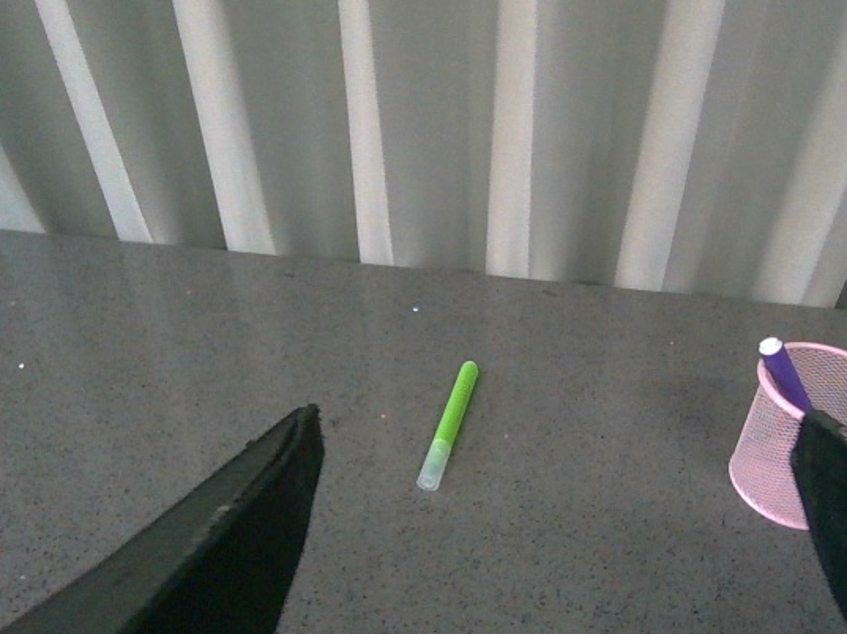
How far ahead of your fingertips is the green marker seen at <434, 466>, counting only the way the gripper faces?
9.9 inches.
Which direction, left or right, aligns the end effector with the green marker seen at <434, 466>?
Left.
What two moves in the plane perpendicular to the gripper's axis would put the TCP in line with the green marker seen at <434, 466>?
Left: 2.0 inches / down: 10.0 inches.
